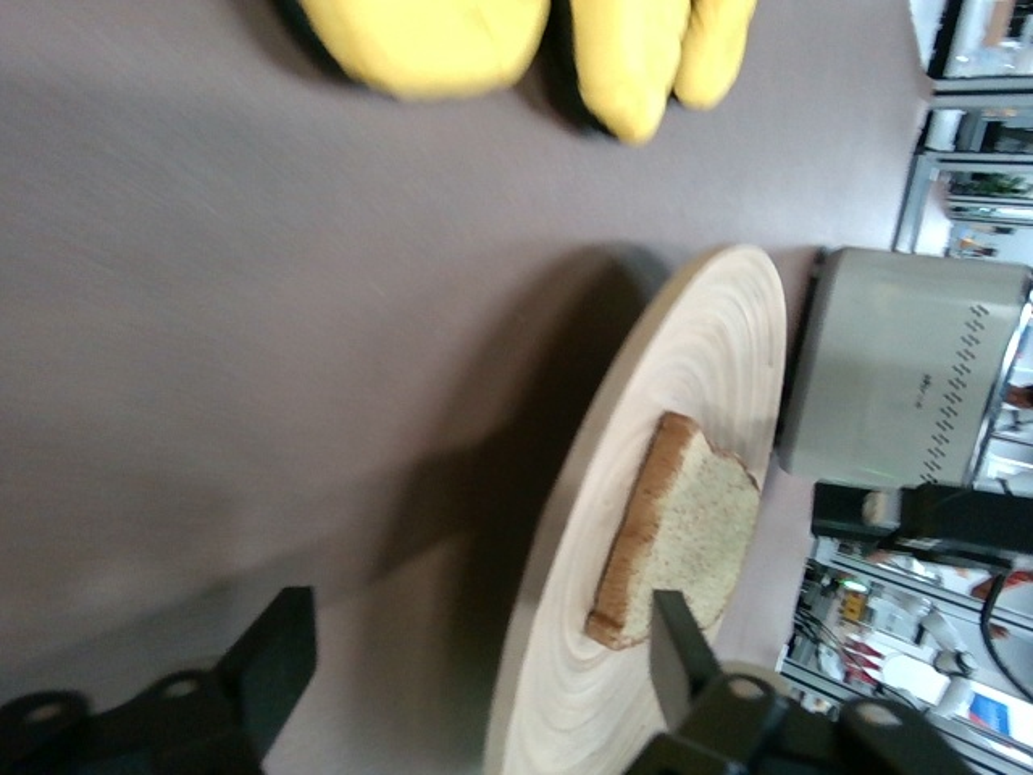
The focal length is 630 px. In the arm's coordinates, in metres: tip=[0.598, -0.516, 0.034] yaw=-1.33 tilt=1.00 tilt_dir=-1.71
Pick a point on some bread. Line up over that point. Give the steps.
Bread: at (683, 540)
Going straight down, the gripper lands at: (380, 579)
Error right in the image ~ 0.122 m
Error up in the image ~ -0.042 m, after correcting for the viewing angle (in raw pixels, the point is above the landing spot)
Image right, in the arm's axes = (cos(yaw), sin(yaw)) = (cos(-1.33), sin(-1.33)) = (0.238, -0.971)
Image up, in the arm's axes = (-sin(yaw), cos(yaw)) = (0.971, 0.238)
Move = error right * image right + error up * image up = 0.122 * (0.238, -0.971) + (-0.042) * (0.971, 0.238) = (-0.012, -0.128) m
Target = tip + move = (0.598, -0.516) + (-0.012, -0.128) = (0.586, -0.644) m
Length of the move = sqrt((-0.012)**2 + (-0.128)**2) = 0.129 m
Already lined up (within 0.02 m)? 0.129 >= 0.02, so no
